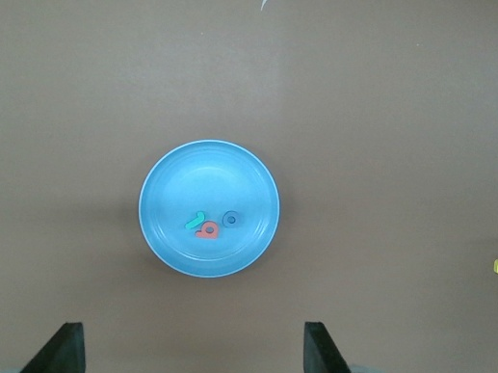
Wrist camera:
In gripper-forward terms, how far away is the blue plate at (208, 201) from the tips? No need to be exact.
=> 38 centimeters forward.
